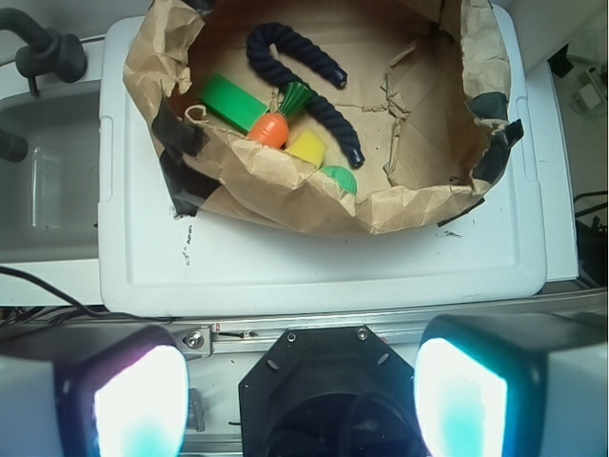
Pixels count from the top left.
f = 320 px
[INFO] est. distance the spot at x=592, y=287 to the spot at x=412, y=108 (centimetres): 24.3
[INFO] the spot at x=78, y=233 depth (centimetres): 28.9
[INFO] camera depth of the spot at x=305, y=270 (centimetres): 27.8
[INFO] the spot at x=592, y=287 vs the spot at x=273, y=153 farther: spot at x=592, y=287
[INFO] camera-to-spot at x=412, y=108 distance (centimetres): 28.0
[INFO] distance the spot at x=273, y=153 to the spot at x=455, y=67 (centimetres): 19.8
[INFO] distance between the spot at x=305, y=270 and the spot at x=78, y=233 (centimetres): 21.8
